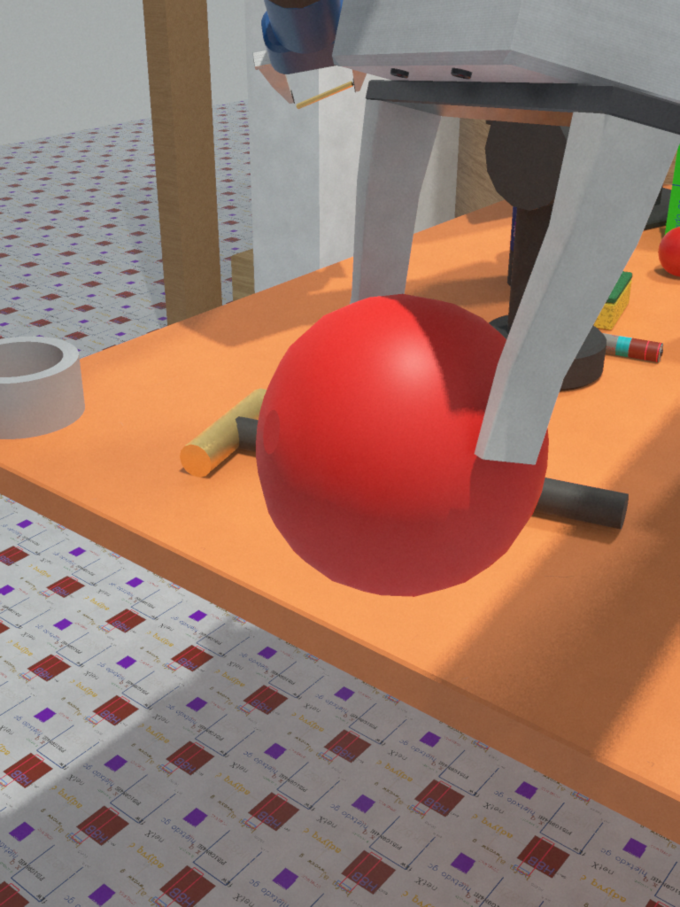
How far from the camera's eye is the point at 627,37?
22.6cm

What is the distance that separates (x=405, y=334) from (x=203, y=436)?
1.774 feet

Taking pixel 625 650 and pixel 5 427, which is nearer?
pixel 625 650

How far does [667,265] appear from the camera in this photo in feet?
3.927

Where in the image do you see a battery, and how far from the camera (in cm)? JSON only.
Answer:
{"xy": [634, 347], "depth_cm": 98.5}

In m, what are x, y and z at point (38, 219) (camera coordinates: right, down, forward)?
(-1.224, -0.951, 4.319)

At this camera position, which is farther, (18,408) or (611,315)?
(611,315)

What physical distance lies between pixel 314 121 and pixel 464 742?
3.882 feet

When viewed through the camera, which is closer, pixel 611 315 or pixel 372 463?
pixel 372 463

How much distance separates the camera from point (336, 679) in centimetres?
177.8

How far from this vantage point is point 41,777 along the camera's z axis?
1.579 meters

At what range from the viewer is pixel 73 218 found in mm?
4332

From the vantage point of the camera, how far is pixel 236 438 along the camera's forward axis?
2.660 ft

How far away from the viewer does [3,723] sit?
5.518 feet

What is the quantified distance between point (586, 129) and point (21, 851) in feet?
4.795

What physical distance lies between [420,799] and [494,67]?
4.719ft

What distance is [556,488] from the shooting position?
2.386 ft

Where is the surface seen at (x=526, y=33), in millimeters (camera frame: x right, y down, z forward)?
(38, -86, 217)
